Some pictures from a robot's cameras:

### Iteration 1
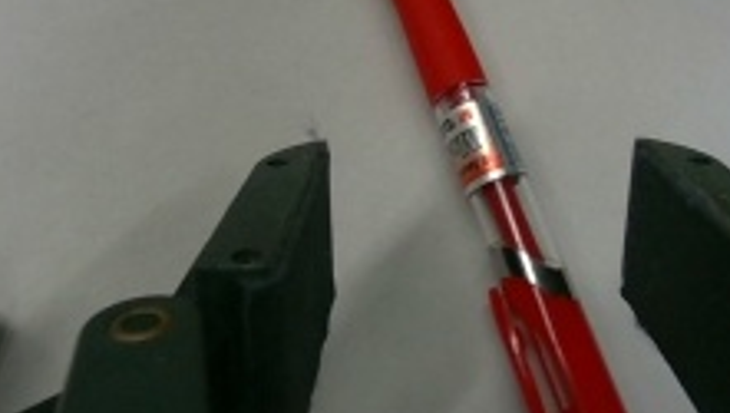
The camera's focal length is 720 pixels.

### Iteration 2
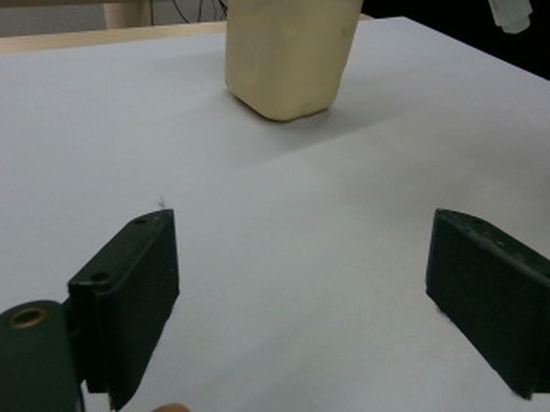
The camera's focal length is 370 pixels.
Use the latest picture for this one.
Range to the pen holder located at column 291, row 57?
approximately 26.9 cm

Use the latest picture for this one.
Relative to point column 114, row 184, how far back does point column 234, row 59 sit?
approximately 7.0 cm

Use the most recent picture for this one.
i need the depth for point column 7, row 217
approximately 20.3 cm

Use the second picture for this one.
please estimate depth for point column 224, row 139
approximately 28.8 cm

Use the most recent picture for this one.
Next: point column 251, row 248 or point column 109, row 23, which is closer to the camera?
point column 251, row 248

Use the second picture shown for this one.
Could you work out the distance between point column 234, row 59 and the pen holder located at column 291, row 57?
approximately 5.9 cm

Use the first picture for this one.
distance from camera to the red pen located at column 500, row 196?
approximately 12.6 cm

